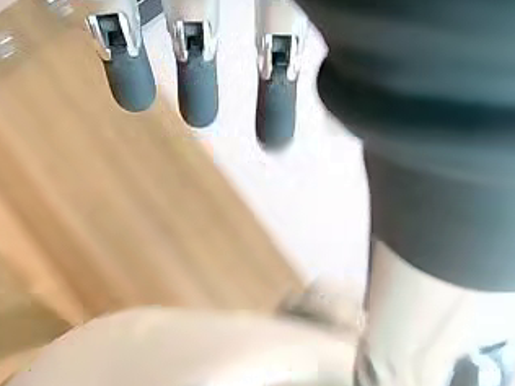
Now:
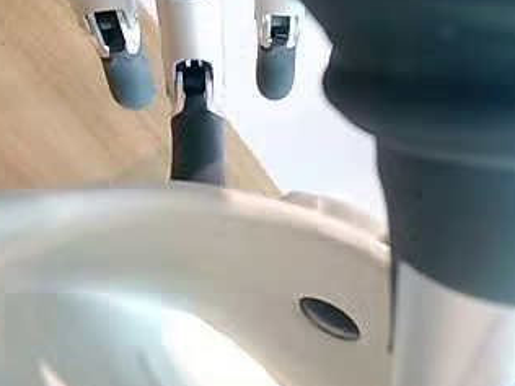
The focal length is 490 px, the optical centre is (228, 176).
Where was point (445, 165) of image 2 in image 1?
on the gripper
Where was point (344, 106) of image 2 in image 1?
on the gripper
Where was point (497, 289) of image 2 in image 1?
on the gripper
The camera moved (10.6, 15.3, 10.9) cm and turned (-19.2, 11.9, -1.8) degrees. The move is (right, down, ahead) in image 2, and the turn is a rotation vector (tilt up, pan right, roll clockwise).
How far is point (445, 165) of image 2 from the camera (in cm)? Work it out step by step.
Match in image 1: it moves with the camera, so can't triangulate
Depth by eye ≈ 5.7 cm
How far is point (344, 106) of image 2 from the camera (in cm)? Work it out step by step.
Match in image 1: it moves with the camera, so can't triangulate
Depth by eye ≈ 6.2 cm
